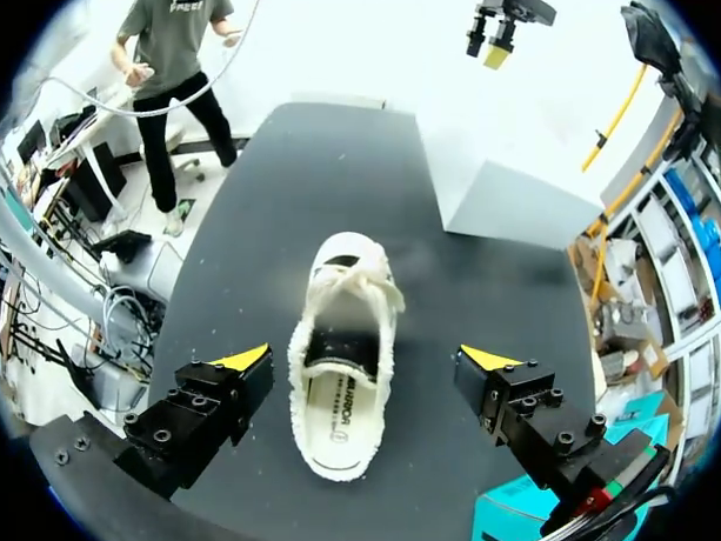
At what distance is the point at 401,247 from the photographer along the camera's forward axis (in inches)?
13.39

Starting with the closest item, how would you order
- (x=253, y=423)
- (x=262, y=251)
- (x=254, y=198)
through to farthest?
(x=253, y=423) → (x=262, y=251) → (x=254, y=198)

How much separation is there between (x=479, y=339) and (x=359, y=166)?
343 millimetres

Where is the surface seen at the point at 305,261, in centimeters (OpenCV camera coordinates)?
(-7.1, -1.1, 31.3)

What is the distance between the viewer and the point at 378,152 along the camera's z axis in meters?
0.447

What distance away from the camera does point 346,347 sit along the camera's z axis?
0.642ft

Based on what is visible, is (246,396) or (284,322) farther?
(284,322)

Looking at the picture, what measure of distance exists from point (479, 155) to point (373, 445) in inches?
12.90

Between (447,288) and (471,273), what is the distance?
50 mm

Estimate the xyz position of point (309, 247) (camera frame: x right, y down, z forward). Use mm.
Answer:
(-67, -30, 324)

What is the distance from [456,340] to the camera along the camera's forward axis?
0.928 ft

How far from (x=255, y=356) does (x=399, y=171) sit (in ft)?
1.348

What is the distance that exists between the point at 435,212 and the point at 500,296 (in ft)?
0.555

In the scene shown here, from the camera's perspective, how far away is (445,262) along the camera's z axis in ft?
1.106

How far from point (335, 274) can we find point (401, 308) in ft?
0.258

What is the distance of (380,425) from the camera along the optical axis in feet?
0.586

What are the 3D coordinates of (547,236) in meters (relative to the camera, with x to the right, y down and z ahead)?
(0.338, -0.058, 0.354)

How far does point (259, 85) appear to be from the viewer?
1.127 metres

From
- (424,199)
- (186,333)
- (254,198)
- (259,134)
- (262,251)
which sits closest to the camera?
(186,333)

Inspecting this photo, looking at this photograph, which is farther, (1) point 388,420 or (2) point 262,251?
(2) point 262,251

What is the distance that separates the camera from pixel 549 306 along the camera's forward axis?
0.322m

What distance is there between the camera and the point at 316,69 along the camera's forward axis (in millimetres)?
1060

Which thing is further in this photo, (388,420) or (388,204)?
(388,204)
